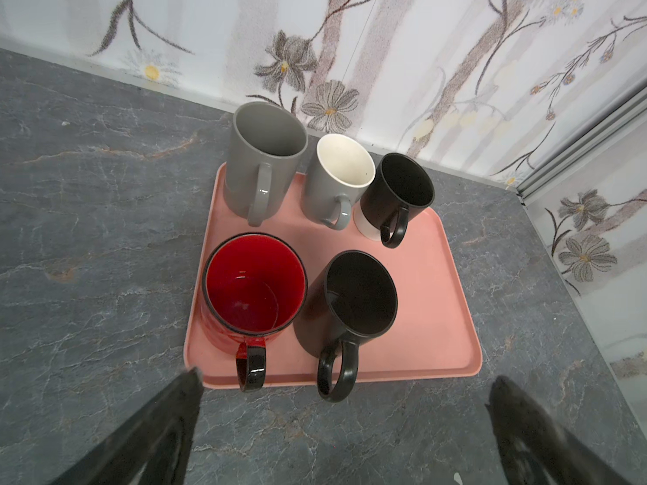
(1) Which way, up or down in the image, would the black mug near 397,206 have to slide to end up at the pink tray near 428,346?
Solution: down
(2) Is the width of the black mug too great for fingers that open to 18cm? Yes or no?
Solution: No
(3) On screen, must the black mug move down or up to reach the handle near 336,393?
Solution: down
(4) Camera-relative depth: does the pink tray near 428,346 move closer or farther to get to the handle?
Solution: closer
(5) With the camera as the reference point, is the black mug farther or closer than the handle?
Solution: farther
(6) Assuming the camera doesn't move, which way should the pink tray near 428,346 be pushed sideways so it sits in the horizontal centre of the image?
Solution: left
